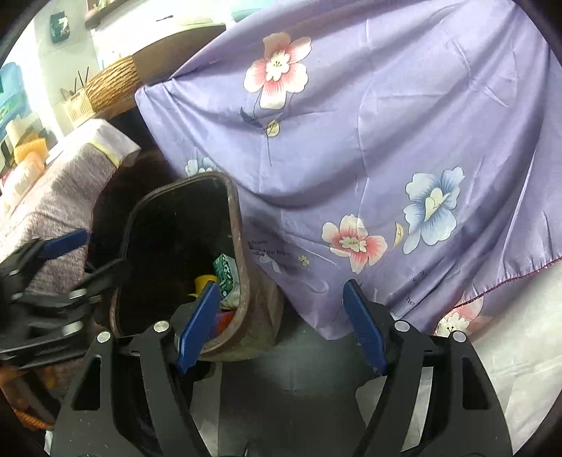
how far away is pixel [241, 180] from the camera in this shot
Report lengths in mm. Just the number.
492
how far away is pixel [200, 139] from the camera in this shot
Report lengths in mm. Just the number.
474
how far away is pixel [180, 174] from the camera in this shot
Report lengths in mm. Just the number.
571
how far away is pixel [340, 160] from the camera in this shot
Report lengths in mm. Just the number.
323
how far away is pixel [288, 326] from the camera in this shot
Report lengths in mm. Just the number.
670
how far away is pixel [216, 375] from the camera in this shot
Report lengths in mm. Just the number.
585
